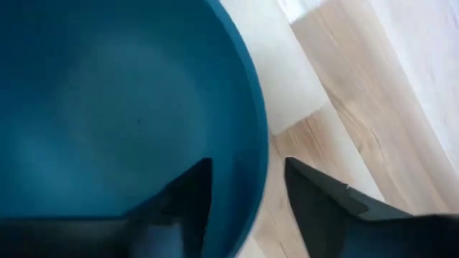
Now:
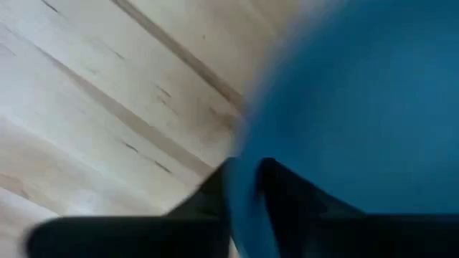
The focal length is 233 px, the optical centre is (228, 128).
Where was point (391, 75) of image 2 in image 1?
out of view
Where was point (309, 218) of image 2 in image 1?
on the gripper
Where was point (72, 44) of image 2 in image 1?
out of view
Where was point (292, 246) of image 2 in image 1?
on the gripper
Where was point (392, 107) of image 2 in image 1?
out of view
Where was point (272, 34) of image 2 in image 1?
out of view
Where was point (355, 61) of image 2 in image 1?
out of view
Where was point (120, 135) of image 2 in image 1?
out of view
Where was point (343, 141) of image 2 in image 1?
out of view
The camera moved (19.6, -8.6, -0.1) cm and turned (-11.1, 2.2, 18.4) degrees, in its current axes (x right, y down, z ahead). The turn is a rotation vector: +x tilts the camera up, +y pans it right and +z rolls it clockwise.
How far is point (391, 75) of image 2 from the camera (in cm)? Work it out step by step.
Same point in image 1: out of view, so can't triangulate
Estimated depth ≈ 11.9 cm
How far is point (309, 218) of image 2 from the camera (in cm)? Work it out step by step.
Same point in image 1: it moves with the camera, so can't triangulate
Estimated depth ≈ 5.8 cm
